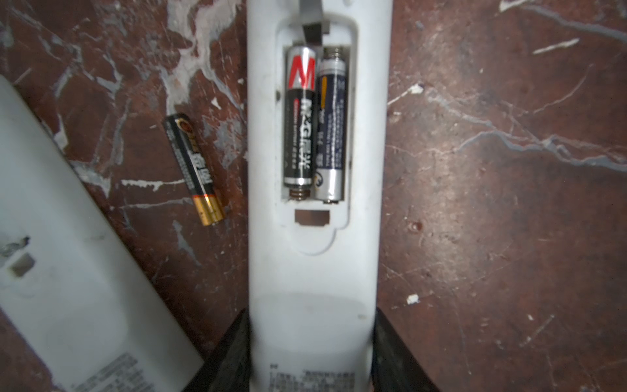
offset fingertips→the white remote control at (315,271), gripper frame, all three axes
0.2 cm to the right, then 3.2 cm up, then 0.5 cm back
